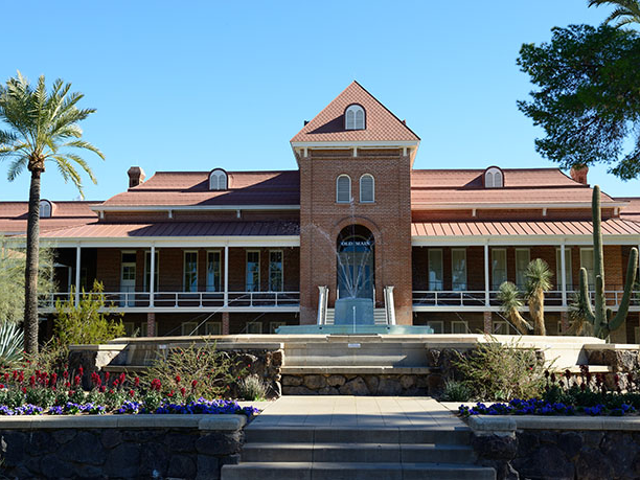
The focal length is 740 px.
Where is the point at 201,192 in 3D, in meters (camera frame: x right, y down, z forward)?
(-5.66, -2.24, 35.14)

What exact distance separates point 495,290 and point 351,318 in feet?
36.9

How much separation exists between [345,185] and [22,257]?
1348 centimetres

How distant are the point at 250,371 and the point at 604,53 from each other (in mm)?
8514

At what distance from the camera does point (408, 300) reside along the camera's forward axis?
29740 millimetres

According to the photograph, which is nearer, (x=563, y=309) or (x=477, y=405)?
(x=477, y=405)

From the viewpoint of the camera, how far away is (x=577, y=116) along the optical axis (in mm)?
13760

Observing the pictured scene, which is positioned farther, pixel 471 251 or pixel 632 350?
pixel 471 251

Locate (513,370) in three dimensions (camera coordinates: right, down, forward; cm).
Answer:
(304, 205, 1152)

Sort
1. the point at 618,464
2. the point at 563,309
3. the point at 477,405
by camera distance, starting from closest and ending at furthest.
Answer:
1. the point at 618,464
2. the point at 477,405
3. the point at 563,309

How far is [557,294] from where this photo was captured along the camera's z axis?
31.7 meters

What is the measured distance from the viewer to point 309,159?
30876 millimetres

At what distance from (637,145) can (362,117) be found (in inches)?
689

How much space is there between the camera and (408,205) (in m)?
30.5

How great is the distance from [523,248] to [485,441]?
82.2ft

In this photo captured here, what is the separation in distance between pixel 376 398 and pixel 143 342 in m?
5.32

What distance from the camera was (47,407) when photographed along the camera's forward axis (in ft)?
32.7

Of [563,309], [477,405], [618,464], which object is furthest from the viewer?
[563,309]

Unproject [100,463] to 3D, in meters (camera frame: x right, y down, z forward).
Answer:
(-2.64, 2.69, 8.87)

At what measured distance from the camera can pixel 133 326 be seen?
32.8 meters

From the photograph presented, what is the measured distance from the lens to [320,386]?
44.0 feet

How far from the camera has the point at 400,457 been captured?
8.60 metres

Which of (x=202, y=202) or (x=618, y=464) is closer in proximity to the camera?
(x=618, y=464)
